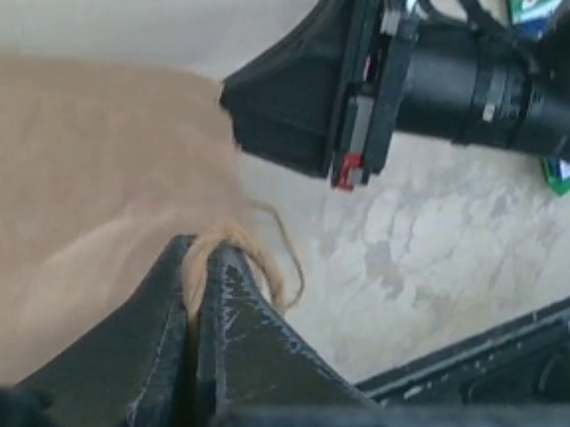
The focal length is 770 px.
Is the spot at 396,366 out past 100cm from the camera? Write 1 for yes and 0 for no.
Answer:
0
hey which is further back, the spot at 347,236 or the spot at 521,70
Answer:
spot at 347,236
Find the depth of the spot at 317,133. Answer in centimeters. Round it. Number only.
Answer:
36
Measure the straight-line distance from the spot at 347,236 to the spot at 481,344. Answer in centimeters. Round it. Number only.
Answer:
16
